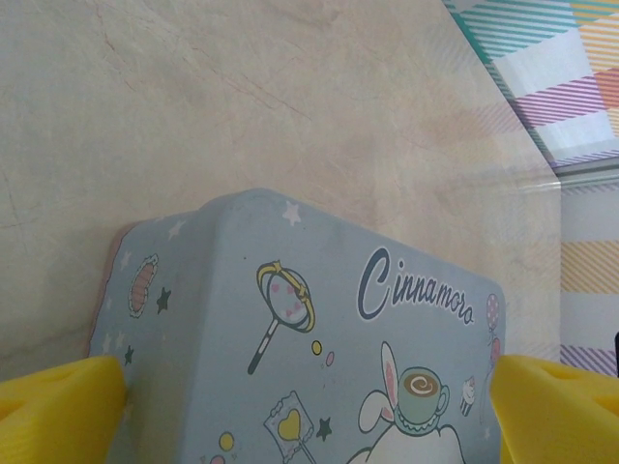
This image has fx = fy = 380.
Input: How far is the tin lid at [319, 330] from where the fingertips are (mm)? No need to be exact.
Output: 12 millimeters.
